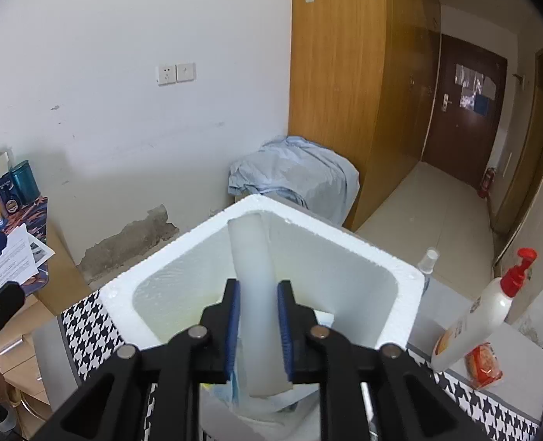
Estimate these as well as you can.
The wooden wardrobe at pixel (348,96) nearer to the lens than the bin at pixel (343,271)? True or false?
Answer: False.
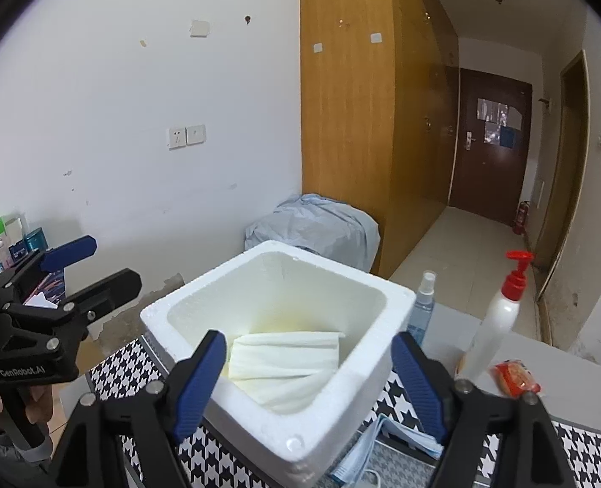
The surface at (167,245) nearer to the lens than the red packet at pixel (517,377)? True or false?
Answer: False.
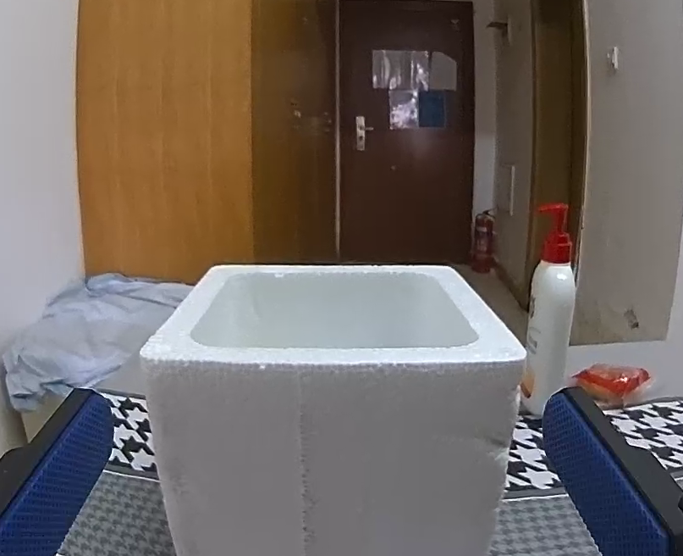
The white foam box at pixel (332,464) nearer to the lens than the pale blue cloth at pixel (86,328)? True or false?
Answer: True.
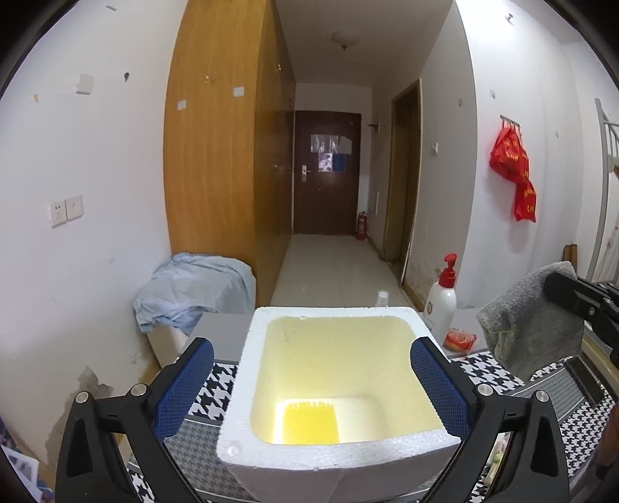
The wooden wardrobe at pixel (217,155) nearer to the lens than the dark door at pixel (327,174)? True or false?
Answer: True.
